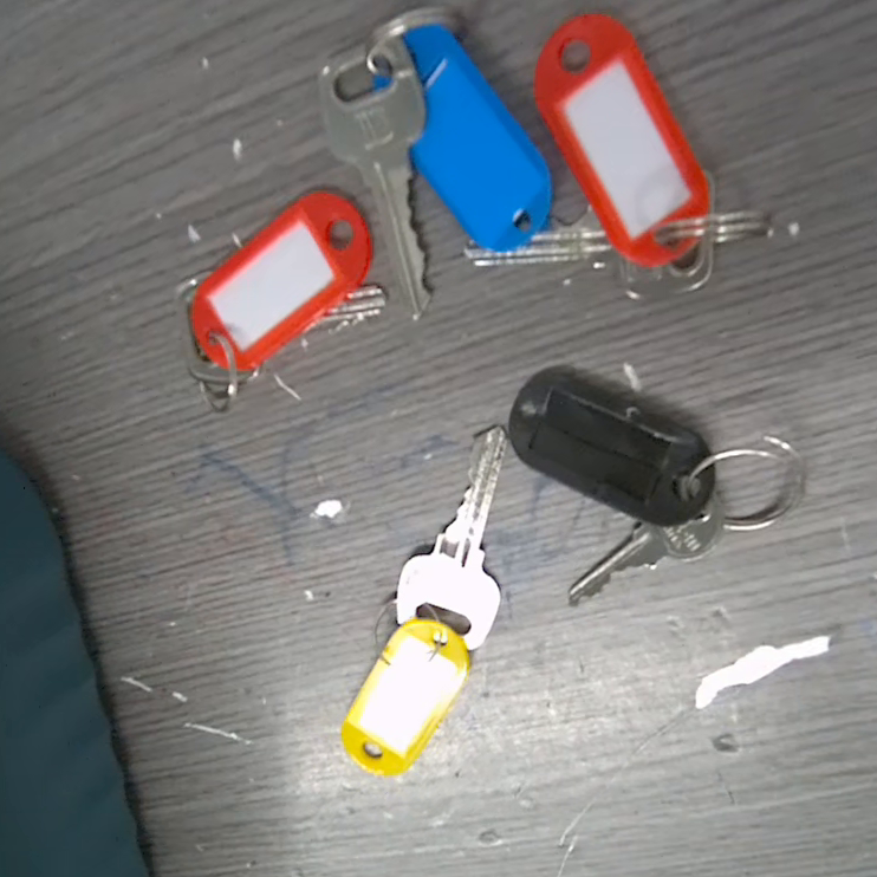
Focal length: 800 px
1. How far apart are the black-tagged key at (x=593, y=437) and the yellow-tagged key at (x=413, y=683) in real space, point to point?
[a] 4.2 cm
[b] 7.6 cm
b
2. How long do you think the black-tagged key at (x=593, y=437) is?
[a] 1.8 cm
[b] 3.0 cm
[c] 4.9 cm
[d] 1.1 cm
c
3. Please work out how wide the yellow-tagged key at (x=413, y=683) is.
2.2 cm
